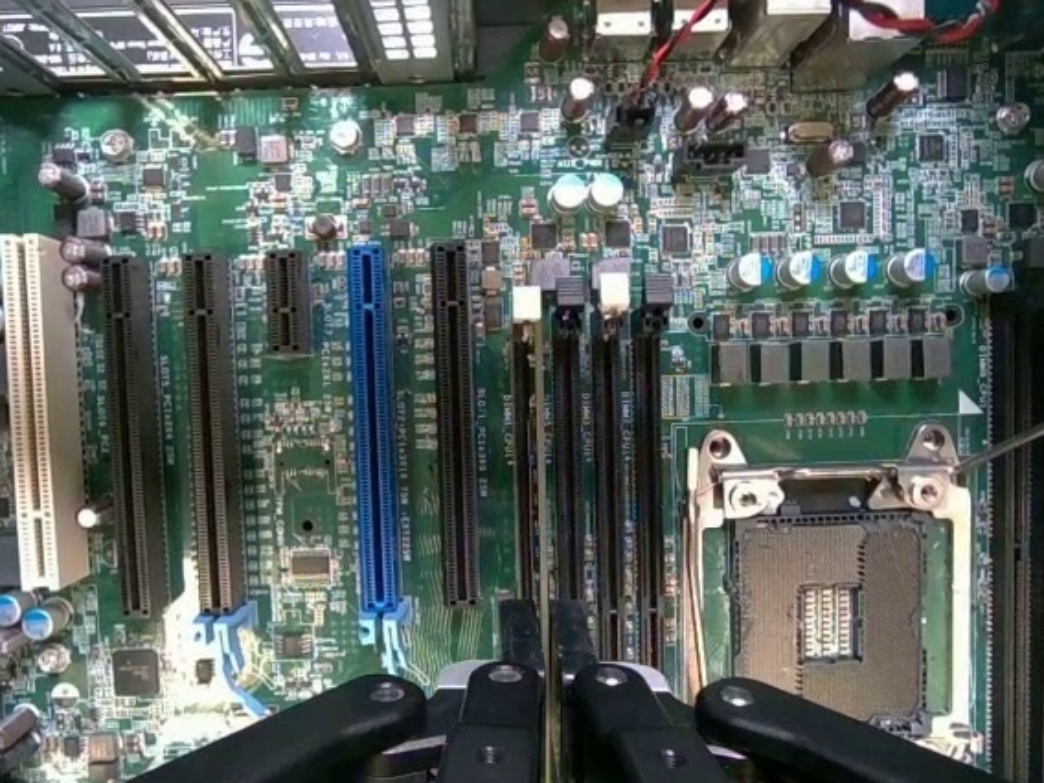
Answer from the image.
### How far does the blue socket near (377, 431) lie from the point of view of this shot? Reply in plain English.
The blue socket near (377, 431) sits 18.0 centimeters from the camera.

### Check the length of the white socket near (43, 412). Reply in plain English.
Along its longest axis, the white socket near (43, 412) measures 8.4 centimeters.

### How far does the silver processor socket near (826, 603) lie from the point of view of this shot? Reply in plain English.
The image puts the silver processor socket near (826, 603) at a depth of 18.7 centimeters.

